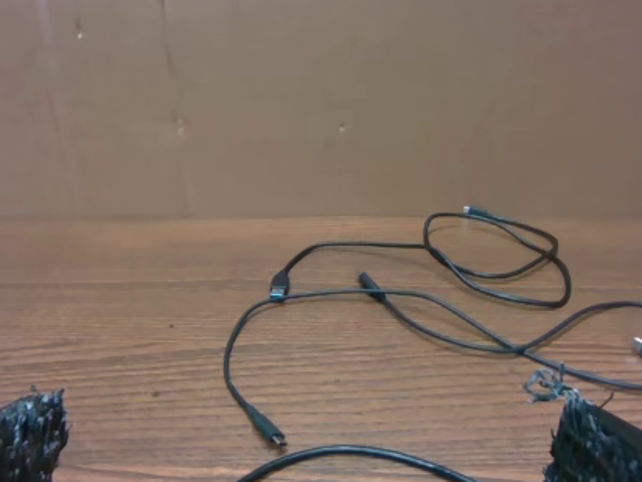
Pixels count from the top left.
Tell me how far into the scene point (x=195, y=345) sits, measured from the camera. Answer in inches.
16.0 inches.
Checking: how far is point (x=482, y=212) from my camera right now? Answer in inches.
24.7 inches.
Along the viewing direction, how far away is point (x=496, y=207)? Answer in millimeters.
632 millimeters.
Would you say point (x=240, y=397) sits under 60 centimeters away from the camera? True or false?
True.
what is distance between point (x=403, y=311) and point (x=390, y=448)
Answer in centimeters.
15.3 centimeters.
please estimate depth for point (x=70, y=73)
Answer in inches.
22.5 inches.
